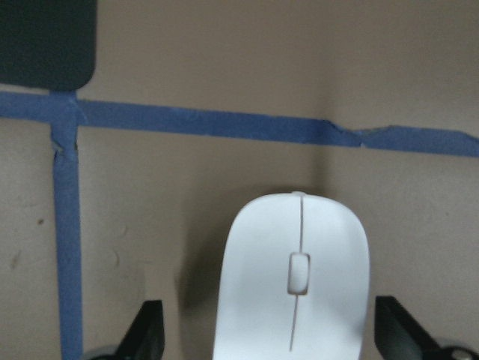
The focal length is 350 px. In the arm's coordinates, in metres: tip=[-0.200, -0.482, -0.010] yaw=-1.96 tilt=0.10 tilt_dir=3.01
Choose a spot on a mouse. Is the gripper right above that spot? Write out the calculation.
Mouse: pixel (293, 292)
Where the gripper would land: (267, 307)
Offset right in the image ≈ 0.007 m
Offset up in the image ≈ 0.023 m
Image right, in the arm's axes = (cos(yaw), sin(yaw)) = (cos(-1.96), sin(-1.96)) = (-0.379, -0.925)
Image up, in the arm's axes = (-sin(yaw), cos(yaw)) = (0.925, -0.379)
Move = offset right · image right + offset up · image up = 0.007 · (-0.379, -0.925) + 0.023 · (0.925, -0.379) = (0.019, -0.015) m
Goal = tip + move = (-0.200, -0.482) + (0.019, -0.015) = (-0.181, -0.497) m
Length of the move = √(0.019² + (-0.015)²) = 0.024 m
Lined up (within 0.02 m)? 0.024 ≥ 0.02, so no
